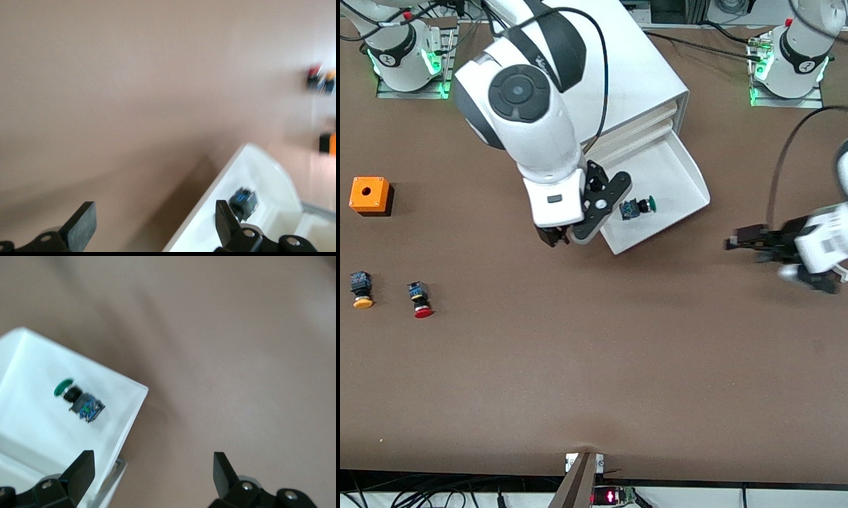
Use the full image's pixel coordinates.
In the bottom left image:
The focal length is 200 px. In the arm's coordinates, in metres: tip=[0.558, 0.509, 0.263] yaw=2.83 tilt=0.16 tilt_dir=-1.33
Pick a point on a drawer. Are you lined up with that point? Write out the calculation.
Drawer: pixel (31, 419)
Going straight down, the gripper lands at: (173, 414)
Offset right in the picture ≈ -0.253 m
Offset up in the picture ≈ 0.000 m
Picture right, in the arm's axes = (cos(yaw), sin(yaw)) = (cos(2.83), sin(2.83)) = (-0.952, 0.307)
Picture up, in the arm's axes = (-sin(yaw), cos(yaw)) = (-0.307, -0.952)
Move = offset right × picture right + offset up × picture up = -0.253 × (-0.952, 0.307) + 0.000 × (-0.307, -0.952) = (0.241, -0.078) m
New position = tip + move = (0.558, 0.509) + (0.241, -0.078) = (0.799, 0.431) m
Length of the move = √(0.241² + (-0.078)²) = 0.253 m
Lined up (within 0.02 m)? 0.253 ≥ 0.02, so no
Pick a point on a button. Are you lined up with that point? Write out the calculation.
Button: pixel (79, 400)
Going straight down, the gripper lands at: (173, 414)
Offset right in the picture ≈ -0.147 m
Offset up in the picture ≈ 0.036 m
Picture right, in the arm's axes = (cos(yaw), sin(yaw)) = (cos(2.83), sin(2.83)) = (-0.952, 0.307)
Picture up, in the arm's axes = (-sin(yaw), cos(yaw)) = (-0.307, -0.952)
Move = offset right × picture right + offset up × picture up = -0.147 × (-0.952, 0.307) + 0.036 × (-0.307, -0.952) = (0.129, -0.079) m
New position = tip + move = (0.558, 0.509) + (0.129, -0.079) = (0.687, 0.430) m
Length of the move = √(0.129² + (-0.079)²) = 0.151 m
Lined up (within 0.02 m)? 0.151 ≥ 0.02, so no
